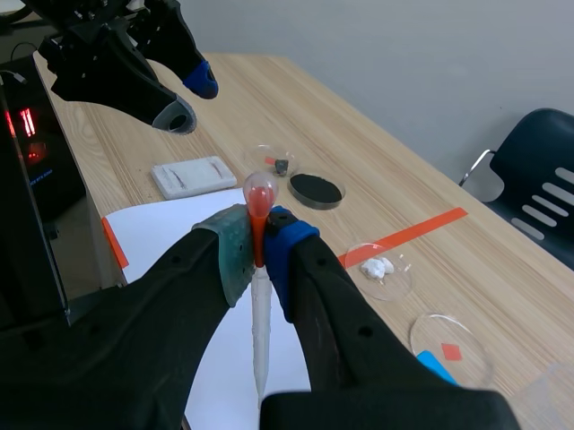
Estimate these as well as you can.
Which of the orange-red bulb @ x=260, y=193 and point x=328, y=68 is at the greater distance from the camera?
point x=328, y=68
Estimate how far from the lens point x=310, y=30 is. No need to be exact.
118 centimetres
